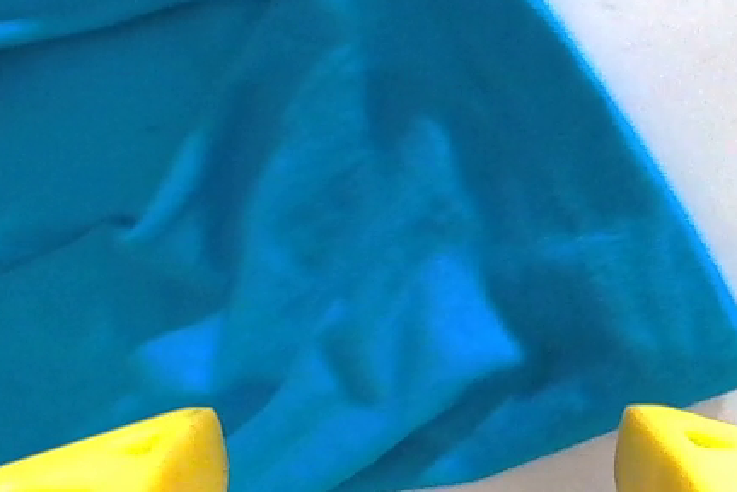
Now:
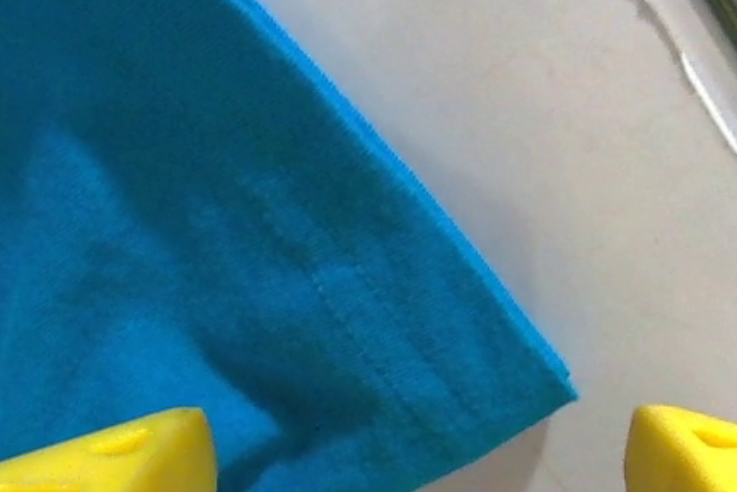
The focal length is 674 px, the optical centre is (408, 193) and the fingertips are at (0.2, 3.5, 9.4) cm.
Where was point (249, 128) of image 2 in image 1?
[555, 127]
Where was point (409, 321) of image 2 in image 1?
[638, 283]
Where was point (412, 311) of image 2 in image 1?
[642, 276]
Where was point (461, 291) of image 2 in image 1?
[682, 268]
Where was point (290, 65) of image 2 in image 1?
[591, 87]
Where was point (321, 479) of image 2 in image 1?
[553, 401]
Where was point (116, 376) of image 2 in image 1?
[425, 295]
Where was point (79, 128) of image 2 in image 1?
[442, 116]
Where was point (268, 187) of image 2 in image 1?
[559, 169]
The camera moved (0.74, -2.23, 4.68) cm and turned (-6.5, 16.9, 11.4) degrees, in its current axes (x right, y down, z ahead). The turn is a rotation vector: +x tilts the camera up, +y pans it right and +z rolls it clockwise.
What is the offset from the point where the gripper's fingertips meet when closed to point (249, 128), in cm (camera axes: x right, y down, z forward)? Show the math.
Match in image 1: (555, 127)
Lens distortion: small
Corrected for the turn = (555, 127) rotated by (6.5, -16.9, -11.4) degrees = (332, 42)
Shift in y = 42 - 128 = -86 px
Pixels from centre = 42 - 193 = -151 px
Depth = (focal length * move down - pixels from centre * move ahead) / shift = (674 * (-2.23) - (-151) * 4.68) / (-86) = (-1503.02 - (-706.68)) / (-86) = -796.34 / (-86) = 9.3 cm
Right of the camera = (x - centre x) * depth / focal length = (249 - 408) * 9.3 / 674 = -2.2 cm
Down from the camera = (y - centre y) * depth / focal length = (128 - 193) * 9.3 / 674 = -0.9 cm
Offset = (right, down, depth) - fingertips = (-2.2, -0.9, 9.3) - (0.2, 3.5, 9.4) = (-2.4, -4.4, -0.1) cm
Between the fingers? no
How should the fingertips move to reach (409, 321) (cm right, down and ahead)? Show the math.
Match in image 1: (638, 283)
Lens distortion: small
Corrected for the turn = (638, 283) rotated by (6.5, -16.9, -11.4) degrees = (436, 178)
Shift in y = 178 - 321 = -143 px
Pixels from centre = 178 - 193 = -15 px
Depth = (focal length * move down - pixels from centre * move ahead) / shift = (674 * (-2.23) - (-15) * 4.68) / (-143) = (-1503.02 - (-70.2)) / (-143) = -1432.82 / (-143) = 10.0 cm
Right of the camera = (x - centre x) * depth / focal length = (409 - 408) * 10.0 / 674 = 0.0 cm
Down from the camera = (y - centre y) * depth / focal length = (321 - 193) * 10.0 / 674 = 1.9 cm
Offset = (right, down, depth) - fingertips = (0.0, 1.9, 10.0) - (0.2, 3.5, 9.4) = (-0.2, -1.6, 0.6) cm
Between the fingers? maybe
